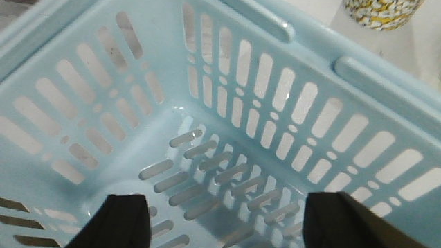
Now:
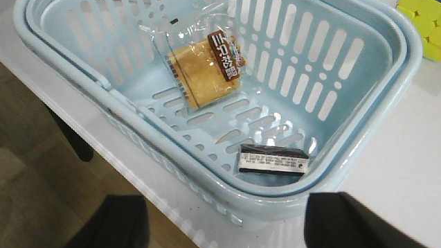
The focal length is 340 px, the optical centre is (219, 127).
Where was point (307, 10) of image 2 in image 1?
[361, 113]
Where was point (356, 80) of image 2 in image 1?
[430, 209]
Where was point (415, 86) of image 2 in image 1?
out of view
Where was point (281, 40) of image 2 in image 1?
[314, 130]
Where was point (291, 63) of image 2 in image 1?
[327, 157]
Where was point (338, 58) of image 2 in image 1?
[403, 177]
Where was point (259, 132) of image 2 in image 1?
[279, 230]
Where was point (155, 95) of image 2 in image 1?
[143, 172]
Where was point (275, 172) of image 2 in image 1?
out of view
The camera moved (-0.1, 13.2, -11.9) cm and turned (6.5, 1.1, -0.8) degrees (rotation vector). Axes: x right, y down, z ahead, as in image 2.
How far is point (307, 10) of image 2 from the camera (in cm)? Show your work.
Match in image 1: (361, 113)
Lens distortion: small
Without the rotation = (361, 113) rotated by (-6.5, -1.1, 0.8) degrees = (354, 154)
Disparity in y = 154 - 10 = 144 px
Pixels from centre = 154 - 127 = 27 px
Depth = (focal length × move down - pixels from centre × move ahead) / disparity = (340 × 13.2 - 27 × (-11.9)) / 144 = (4488 - (-321.3)) / 144 = 4809.3 / 144 = 33.4 cm
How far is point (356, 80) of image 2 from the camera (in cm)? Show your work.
Match in image 1: (430, 209)
Lens distortion: small
Without the rotation = (430, 209) rotated by (-6.5, -1.1, 0.8) degrees = (427, 253)
Disparity in y = 253 - 80 = 173 px
Pixels from centre = 253 - 127 = 126 px
Depth = (focal length × move down - pixels from centre × move ahead) / disparity = (340 × 13.2 - 126 × (-11.9)) / 173 = (4488 - (-1499.4)) / 173 = 5987.4 / 173 = 34.6 cm
